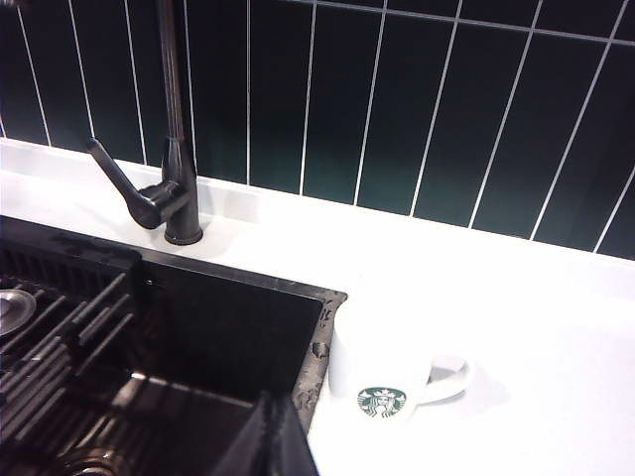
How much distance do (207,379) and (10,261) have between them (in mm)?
296

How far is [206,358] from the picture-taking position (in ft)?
1.996

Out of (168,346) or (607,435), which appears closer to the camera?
(607,435)

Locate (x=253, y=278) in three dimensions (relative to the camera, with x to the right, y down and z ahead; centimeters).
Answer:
(-8.4, 5.0, 54.6)

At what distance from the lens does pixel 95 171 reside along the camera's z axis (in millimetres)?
670

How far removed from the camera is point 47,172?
2.268ft

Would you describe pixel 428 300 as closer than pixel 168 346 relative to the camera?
Yes

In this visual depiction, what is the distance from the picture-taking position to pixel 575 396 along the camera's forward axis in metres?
0.447

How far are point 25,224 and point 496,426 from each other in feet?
1.956

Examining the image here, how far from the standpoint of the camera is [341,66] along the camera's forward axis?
0.531 metres

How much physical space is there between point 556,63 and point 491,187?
15.3 cm

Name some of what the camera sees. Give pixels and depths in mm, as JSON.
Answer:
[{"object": "mug", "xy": [382, 373], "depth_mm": 344}, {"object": "sink", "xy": [238, 327], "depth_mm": 570}, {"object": "round green logo", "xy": [382, 401], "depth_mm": 362}]

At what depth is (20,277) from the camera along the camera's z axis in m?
0.589

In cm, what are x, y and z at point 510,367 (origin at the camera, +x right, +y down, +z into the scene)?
(19.5, 13.6, 47.2)

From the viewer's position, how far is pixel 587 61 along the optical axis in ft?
1.544

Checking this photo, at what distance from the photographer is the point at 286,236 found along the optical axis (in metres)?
0.644

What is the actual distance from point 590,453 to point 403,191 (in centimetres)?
34.4

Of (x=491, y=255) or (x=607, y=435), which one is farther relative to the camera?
(x=491, y=255)
